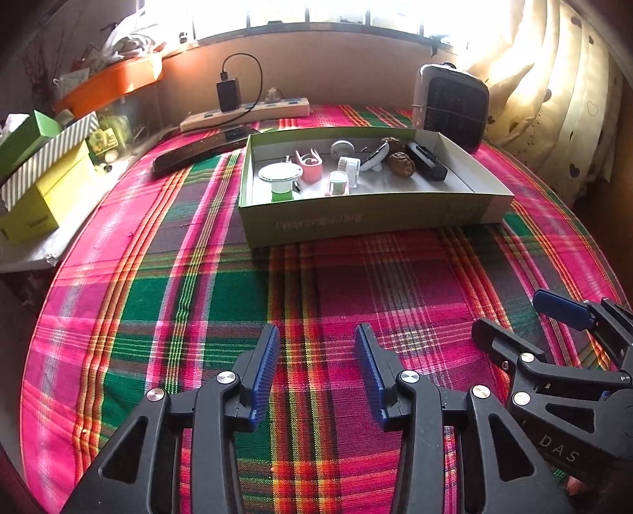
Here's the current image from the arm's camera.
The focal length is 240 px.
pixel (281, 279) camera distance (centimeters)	15.3
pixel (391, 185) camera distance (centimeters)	22.2
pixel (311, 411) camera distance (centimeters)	10.2
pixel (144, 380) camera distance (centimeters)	10.5
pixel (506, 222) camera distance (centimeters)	19.6
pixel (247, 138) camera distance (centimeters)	29.1
